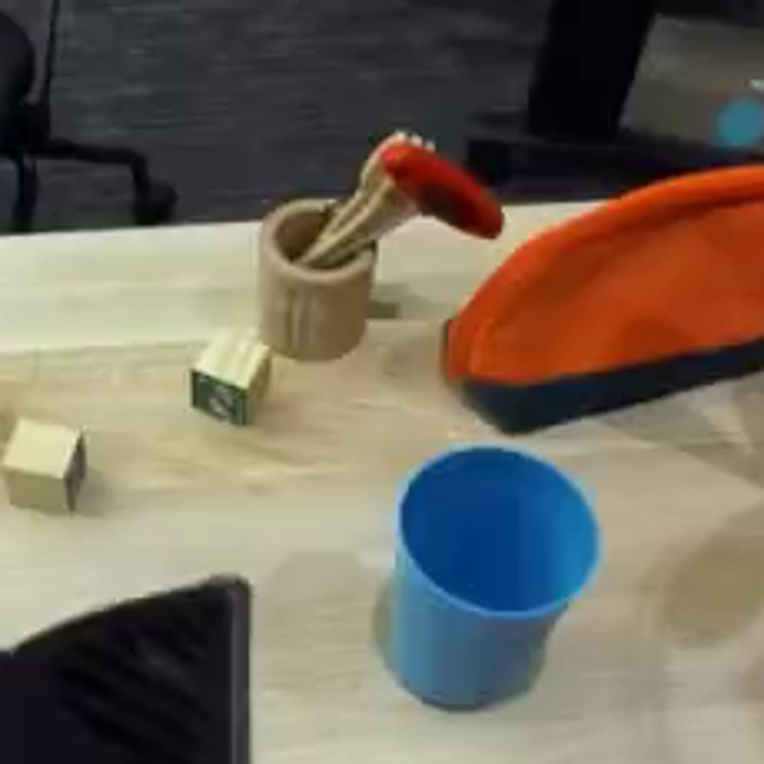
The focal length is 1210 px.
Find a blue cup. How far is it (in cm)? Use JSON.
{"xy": [489, 573], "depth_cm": 52.0}
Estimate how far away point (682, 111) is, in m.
1.979
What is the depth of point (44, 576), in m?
0.552
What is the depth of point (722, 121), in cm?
197.4
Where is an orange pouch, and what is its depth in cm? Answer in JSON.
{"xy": [659, 287], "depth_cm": 58.2}
